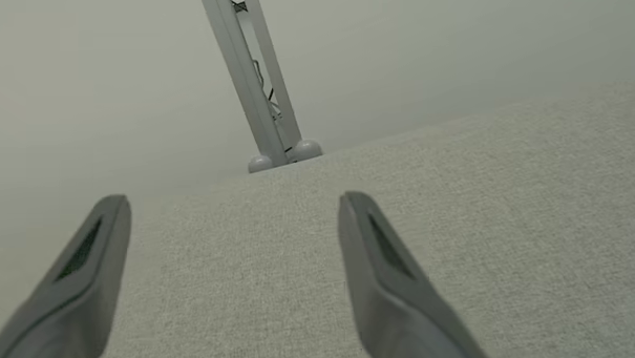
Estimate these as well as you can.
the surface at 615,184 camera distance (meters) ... 0.332
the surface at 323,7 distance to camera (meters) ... 0.672
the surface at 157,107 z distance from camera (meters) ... 0.719
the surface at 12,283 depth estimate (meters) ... 0.398
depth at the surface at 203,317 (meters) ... 0.306
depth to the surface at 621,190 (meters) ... 0.325
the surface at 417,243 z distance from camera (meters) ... 0.322
